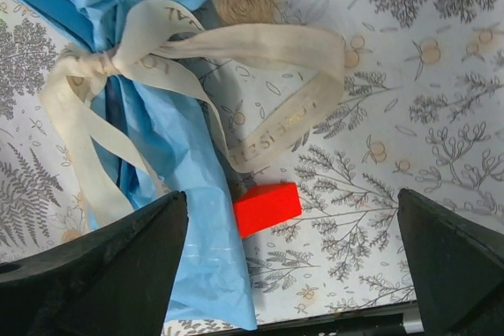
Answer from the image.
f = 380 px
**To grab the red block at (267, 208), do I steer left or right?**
Left

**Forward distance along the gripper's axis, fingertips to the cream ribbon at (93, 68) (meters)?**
0.08 meters

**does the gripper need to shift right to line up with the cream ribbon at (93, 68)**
No

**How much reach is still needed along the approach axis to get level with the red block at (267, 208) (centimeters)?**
6 centimeters

